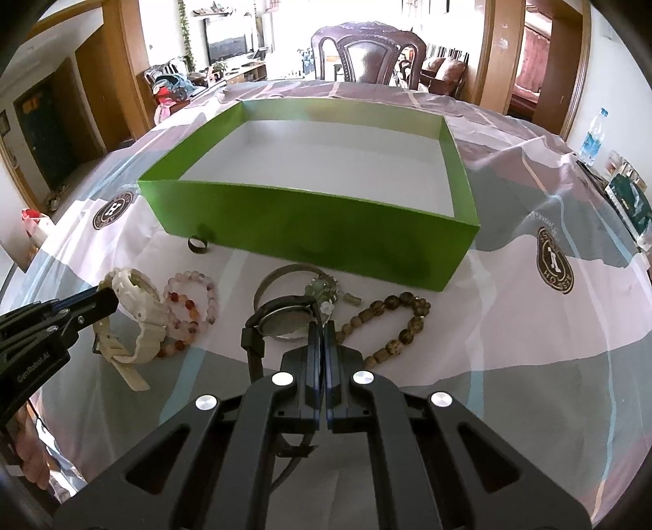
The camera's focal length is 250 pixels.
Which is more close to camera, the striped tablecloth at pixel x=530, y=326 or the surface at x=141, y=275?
The surface at x=141, y=275.
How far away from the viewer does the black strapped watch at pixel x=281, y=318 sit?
12.4 centimeters.
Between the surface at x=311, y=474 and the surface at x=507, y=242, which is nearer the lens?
The surface at x=311, y=474.
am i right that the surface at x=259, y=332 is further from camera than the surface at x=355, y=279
No.
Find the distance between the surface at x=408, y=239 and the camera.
14.9 centimeters.
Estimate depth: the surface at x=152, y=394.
13.6 centimeters.
